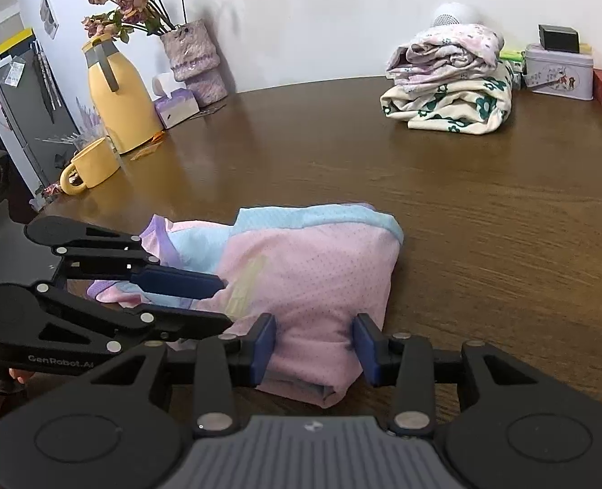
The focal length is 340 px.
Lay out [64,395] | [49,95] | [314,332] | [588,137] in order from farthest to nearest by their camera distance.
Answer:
[49,95], [588,137], [314,332], [64,395]

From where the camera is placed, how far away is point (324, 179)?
31.6 cm

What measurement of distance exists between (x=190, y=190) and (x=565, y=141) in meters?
0.430

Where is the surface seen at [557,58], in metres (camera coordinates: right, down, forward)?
(0.332, -0.244, 0.293)

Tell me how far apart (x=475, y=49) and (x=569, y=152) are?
133 mm

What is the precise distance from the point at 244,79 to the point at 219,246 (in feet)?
2.322

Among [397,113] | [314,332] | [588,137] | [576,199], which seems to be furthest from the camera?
[397,113]

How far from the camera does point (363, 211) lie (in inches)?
7.60

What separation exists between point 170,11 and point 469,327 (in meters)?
1.012

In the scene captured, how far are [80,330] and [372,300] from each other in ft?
0.454

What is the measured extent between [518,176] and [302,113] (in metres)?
0.359

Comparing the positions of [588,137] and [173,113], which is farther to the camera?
[173,113]

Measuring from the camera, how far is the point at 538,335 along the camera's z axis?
13.5 centimetres

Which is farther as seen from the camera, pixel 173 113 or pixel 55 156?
pixel 55 156

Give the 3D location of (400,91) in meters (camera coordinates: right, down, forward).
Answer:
(0.110, -0.171, 0.339)

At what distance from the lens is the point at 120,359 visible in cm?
7.9

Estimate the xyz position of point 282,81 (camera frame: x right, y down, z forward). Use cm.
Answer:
(-4.7, -39.0, 74.7)

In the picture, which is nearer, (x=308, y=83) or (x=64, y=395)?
(x=64, y=395)

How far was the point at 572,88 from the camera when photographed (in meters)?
0.304

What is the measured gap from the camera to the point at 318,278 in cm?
15.2

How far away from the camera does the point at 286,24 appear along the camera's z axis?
62.3 cm

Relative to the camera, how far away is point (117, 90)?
0.644 m

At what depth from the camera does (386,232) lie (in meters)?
0.178
